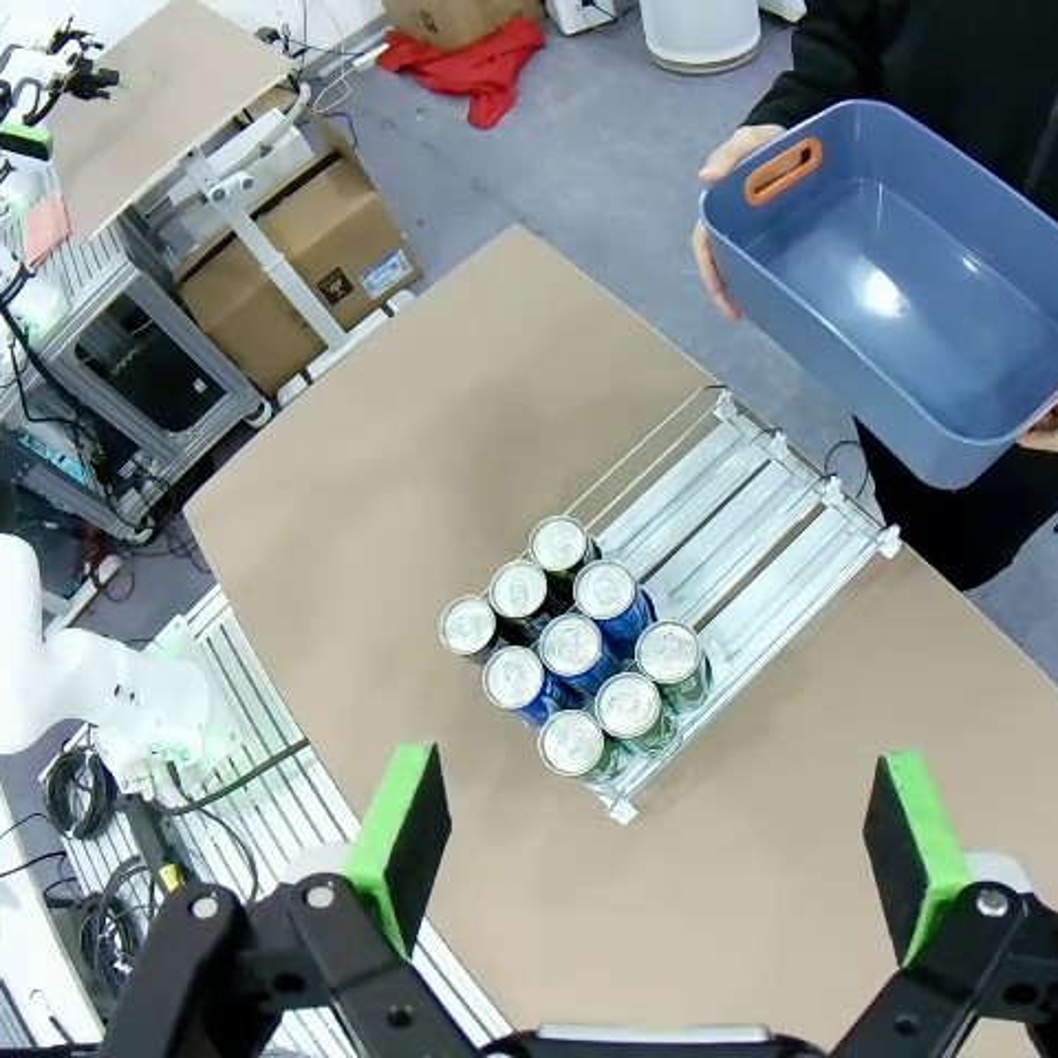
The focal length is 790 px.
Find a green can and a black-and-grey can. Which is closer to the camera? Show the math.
Green can: at (629, 710), depth ≈ 60.2 cm
Black-and-grey can: at (472, 638), depth ≈ 66.3 cm
Comparison: 60.2 < 66.3
Closer to the camera: green can
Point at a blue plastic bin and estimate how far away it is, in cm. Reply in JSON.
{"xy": [902, 274], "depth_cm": 59.8}
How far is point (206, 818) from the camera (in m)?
0.910
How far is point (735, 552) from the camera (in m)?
0.782
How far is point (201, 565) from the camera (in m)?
1.941
